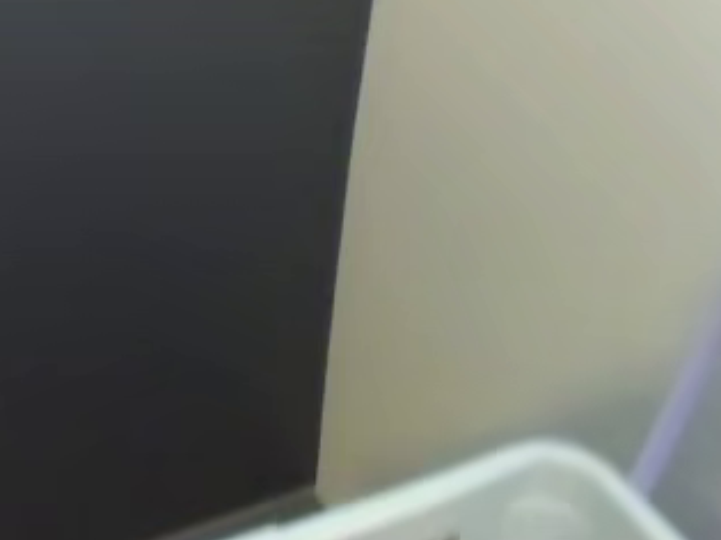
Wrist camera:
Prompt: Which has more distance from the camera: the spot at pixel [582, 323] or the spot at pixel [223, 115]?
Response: the spot at pixel [223, 115]

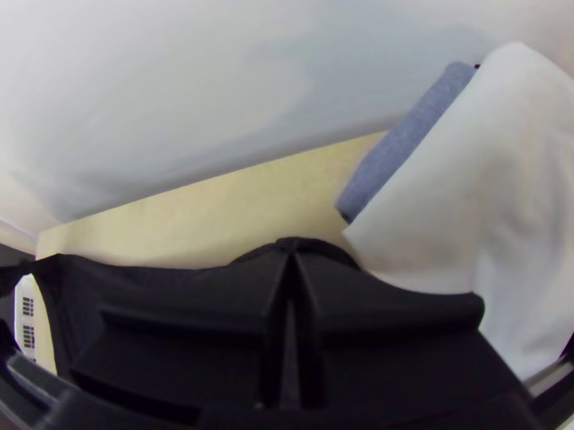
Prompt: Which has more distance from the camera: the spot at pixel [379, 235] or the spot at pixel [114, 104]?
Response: the spot at pixel [114, 104]

